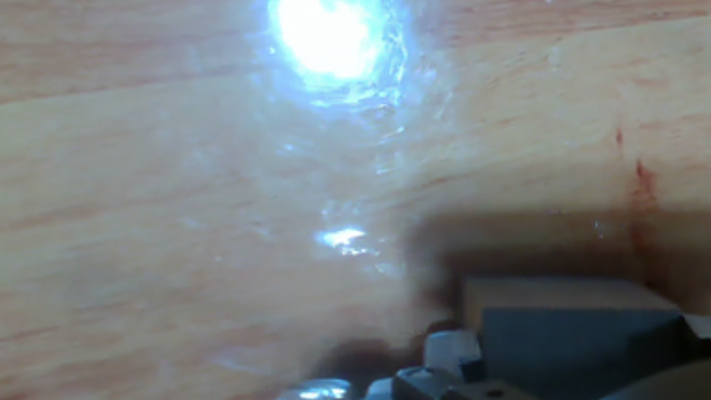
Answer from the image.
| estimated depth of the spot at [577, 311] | 7 inches. |
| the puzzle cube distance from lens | Not in the image. |
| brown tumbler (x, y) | Not in the image. |
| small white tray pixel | Not in frame. |
